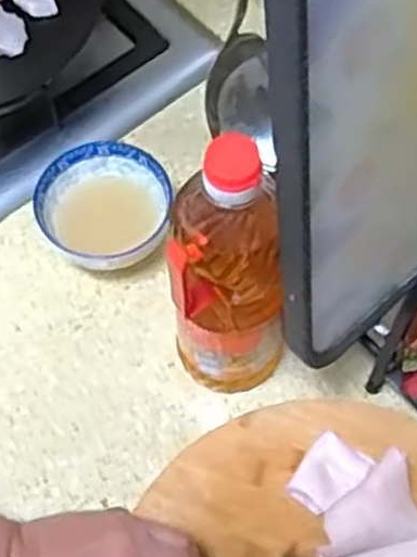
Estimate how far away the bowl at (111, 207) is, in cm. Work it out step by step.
Endpoints: (32, 205), (171, 205)
True size ~ 11.8 cm
Apparent size = 171 - 32 = 139 px
Focal length ~ 800 px
Depth = focal length * true size / apparent size = 800 * 11.8 / 139 = 67.9 cm
